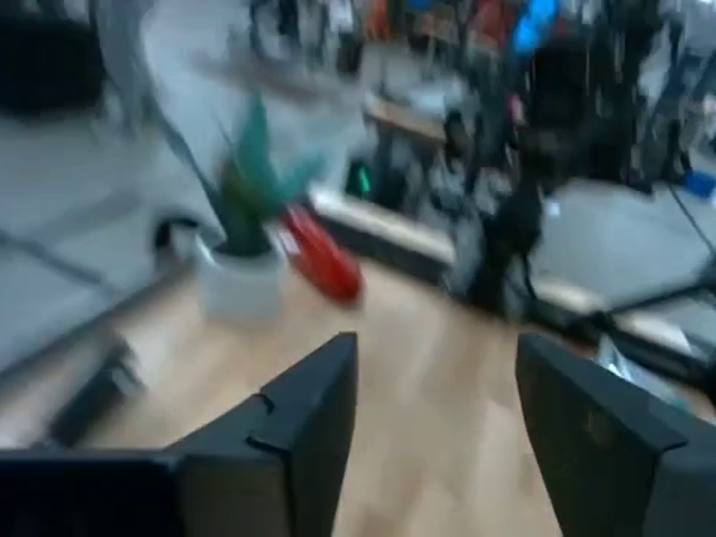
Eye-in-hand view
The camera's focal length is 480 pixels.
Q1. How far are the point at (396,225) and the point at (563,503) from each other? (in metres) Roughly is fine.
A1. The distance is about 0.82m.

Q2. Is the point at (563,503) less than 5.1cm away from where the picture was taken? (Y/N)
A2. N.

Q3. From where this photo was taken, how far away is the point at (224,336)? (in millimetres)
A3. The depth is 567mm.

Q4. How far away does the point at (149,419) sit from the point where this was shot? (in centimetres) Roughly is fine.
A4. That's 45cm.

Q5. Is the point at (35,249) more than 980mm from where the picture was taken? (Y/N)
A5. Y.

